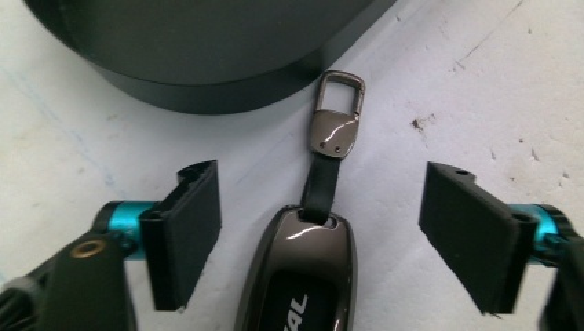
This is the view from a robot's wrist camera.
Give me the depth of the surface at (x=245, y=317).
=> Its depth is about 103 millimetres.
whats closer to the camera the surface at (x=504, y=248) or the surface at (x=356, y=264)
=> The nearer one is the surface at (x=504, y=248).
farther from camera: the surface at (x=84, y=116) than the surface at (x=335, y=243)?
=> Yes
